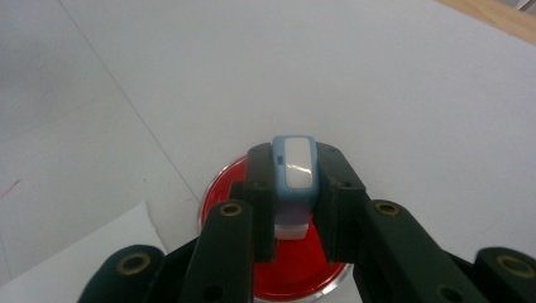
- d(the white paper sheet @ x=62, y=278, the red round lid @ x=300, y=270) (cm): 11.4
